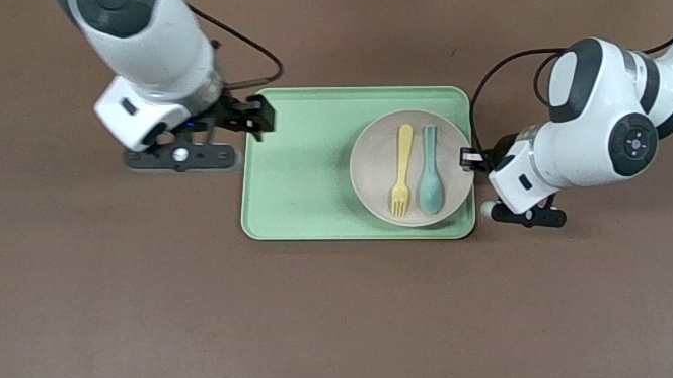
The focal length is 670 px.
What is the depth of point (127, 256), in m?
1.086
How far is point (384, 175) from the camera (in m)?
1.086
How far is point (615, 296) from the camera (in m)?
1.047
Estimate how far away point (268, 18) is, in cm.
123.4
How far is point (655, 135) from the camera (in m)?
0.739
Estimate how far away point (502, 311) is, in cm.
103.9
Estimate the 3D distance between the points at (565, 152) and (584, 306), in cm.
37.3
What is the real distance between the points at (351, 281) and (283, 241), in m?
0.127
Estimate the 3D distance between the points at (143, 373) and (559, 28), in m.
0.911
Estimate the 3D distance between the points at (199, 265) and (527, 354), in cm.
53.5
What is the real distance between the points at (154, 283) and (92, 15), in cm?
65.3
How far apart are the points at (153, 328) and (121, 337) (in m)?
0.051
